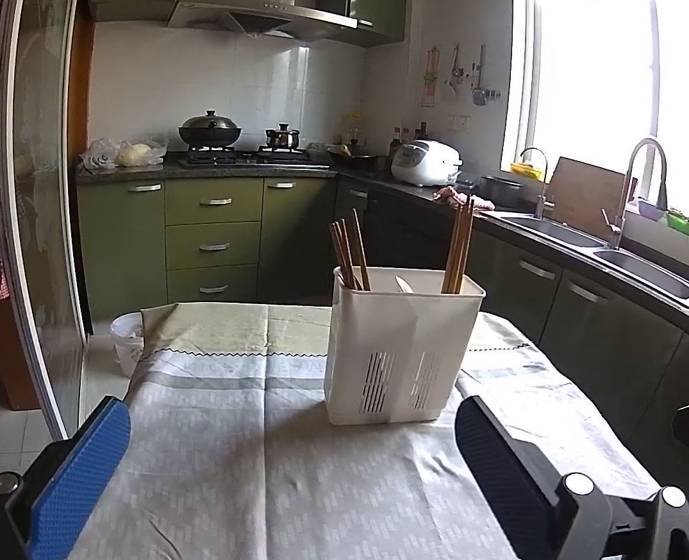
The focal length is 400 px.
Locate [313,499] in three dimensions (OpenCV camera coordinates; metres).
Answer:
(-0.022, 0.189, 0.303)

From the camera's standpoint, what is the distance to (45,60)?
75.7 centimetres

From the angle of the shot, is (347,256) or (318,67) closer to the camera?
(347,256)

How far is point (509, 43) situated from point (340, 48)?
1.150 meters

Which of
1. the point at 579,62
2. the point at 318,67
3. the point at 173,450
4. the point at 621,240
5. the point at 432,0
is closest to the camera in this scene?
the point at 173,450

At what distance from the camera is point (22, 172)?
657 mm

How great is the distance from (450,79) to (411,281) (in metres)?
1.927

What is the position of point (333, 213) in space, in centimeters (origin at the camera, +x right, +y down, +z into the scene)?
(-5.4, -34.5, 204.7)

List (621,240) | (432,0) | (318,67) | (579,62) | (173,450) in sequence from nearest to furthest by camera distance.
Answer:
1. (173,450)
2. (621,240)
3. (579,62)
4. (432,0)
5. (318,67)

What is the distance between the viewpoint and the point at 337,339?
0.363m

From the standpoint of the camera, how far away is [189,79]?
1.892 metres

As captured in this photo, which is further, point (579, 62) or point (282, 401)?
point (579, 62)

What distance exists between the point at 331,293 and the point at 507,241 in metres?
1.265

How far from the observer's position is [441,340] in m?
0.373

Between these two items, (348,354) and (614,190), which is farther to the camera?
(614,190)

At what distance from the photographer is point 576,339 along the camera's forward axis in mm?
956

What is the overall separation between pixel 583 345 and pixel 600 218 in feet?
2.092

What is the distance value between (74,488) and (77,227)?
5.986ft

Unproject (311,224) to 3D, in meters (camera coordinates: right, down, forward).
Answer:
(-0.168, -0.286, 2.006)

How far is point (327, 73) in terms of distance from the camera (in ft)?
7.513

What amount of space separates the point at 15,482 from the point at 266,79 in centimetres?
243.9

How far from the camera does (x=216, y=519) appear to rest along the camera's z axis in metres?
0.264

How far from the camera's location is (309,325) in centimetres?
59.4
